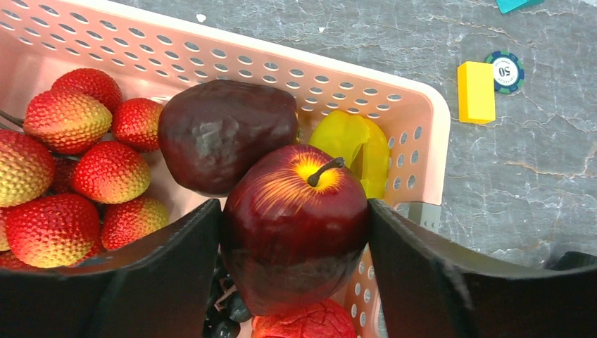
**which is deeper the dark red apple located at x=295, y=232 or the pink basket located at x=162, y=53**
The pink basket.

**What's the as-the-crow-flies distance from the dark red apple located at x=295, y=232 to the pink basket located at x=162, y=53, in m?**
0.136 meters.

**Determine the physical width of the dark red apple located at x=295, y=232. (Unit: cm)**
6.9 centimeters.

